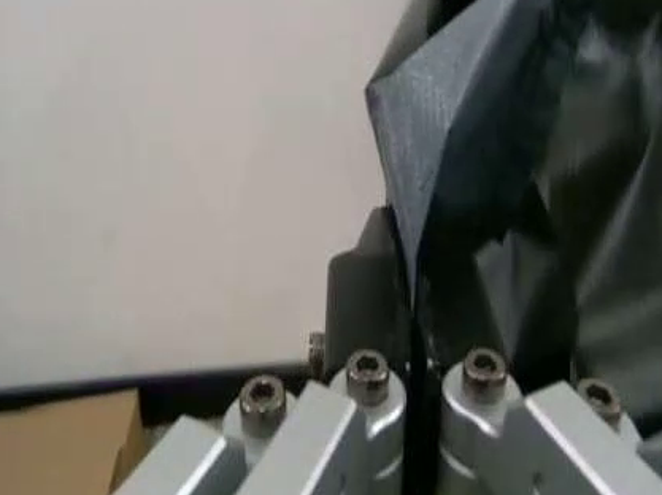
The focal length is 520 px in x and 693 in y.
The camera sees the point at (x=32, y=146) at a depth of 0.531 m.
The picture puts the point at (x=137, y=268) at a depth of 0.573 m.
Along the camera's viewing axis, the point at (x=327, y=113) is 0.538 m out.
